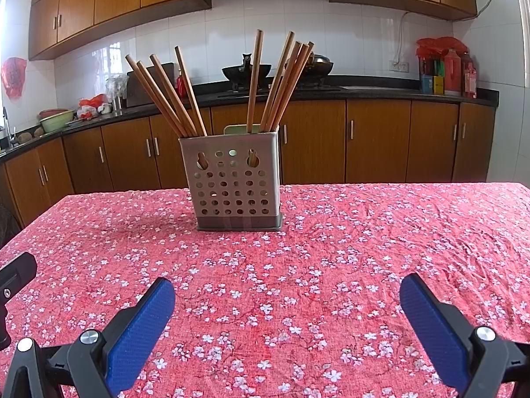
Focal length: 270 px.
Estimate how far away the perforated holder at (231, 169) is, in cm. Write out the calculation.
Actual size ≈ 12.8 cm
Edge pixels: (187, 181), (279, 176)
Apparent size = √((279 − 187)² + (181 − 176)²) = 92 px
Depth = focal length × actual size / apparent size = 270 × 12.8 / 92 = 37.6 cm
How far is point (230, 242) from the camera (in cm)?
36.0
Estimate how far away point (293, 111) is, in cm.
141.6
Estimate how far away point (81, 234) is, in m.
0.376
